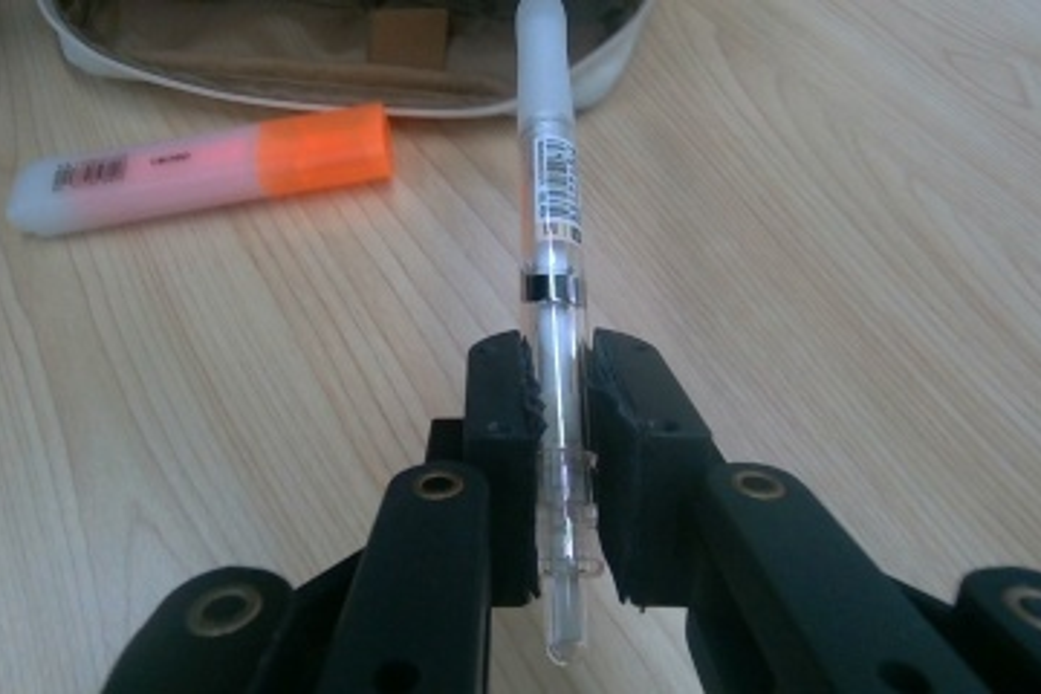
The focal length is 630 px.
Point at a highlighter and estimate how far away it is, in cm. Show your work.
Pixel: (322, 151)
Endpoints: (11, 204), (390, 139)
Size in the image = √((390 - 11)² + (204 - 139)²) = 385 px
Actual size ≈ 11.9 cm
Depth = focal length × actual size / size in the image = 630 × 11.9 / 385 = 19.5 cm
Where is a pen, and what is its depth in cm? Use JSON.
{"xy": [550, 273], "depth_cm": 9.3}
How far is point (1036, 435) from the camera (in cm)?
15.0
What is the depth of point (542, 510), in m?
0.09
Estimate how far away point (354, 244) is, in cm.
19.1
